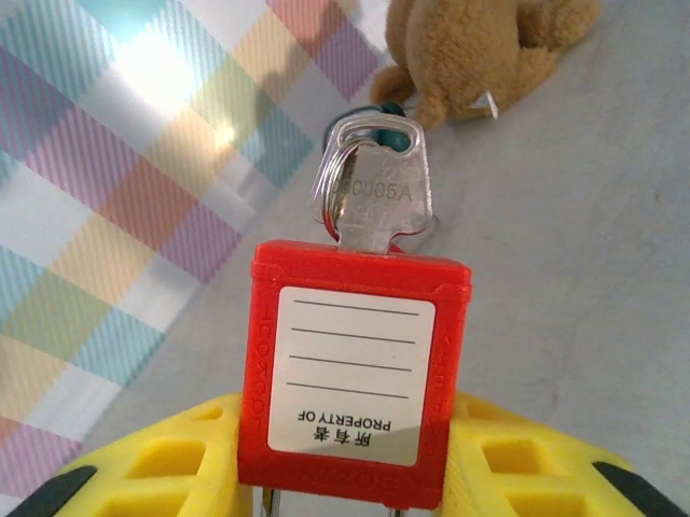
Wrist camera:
Query: Give me the depth of the spot at x=121, y=205.
A) 28.2cm
B) 52.3cm
C) 97.1cm
D) 15.2cm
Result: B)
Query: Give me the depth of the silver key @ x=380, y=194.
A) 5.0cm
B) 8.1cm
Result: B)
Query: Give me the depth of the red padlock @ x=356, y=367.
A) 7.2cm
B) 3.8cm
Result: A)
